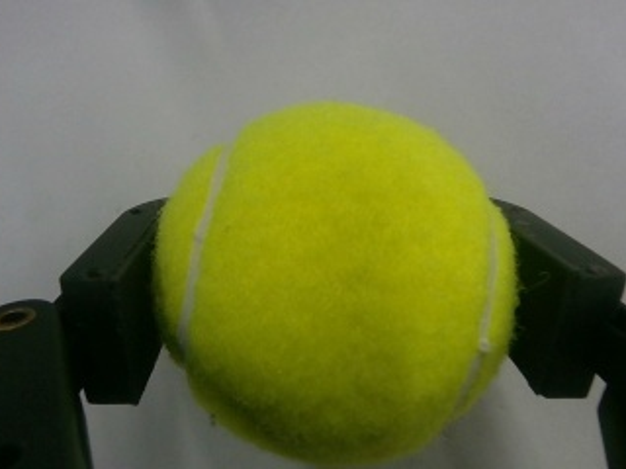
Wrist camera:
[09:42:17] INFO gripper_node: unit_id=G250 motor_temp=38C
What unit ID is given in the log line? G250
What is the distance between the camera and the tennis ball at <333, 284> (millimeters)? 62 millimeters.
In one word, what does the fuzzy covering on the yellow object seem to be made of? Felt
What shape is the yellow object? It is round, like a sphere.
How do point <546, 298> and point <623, 55> compare, which is closer to the camera? Point <546, 298>.
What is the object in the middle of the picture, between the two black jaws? A tennis ball
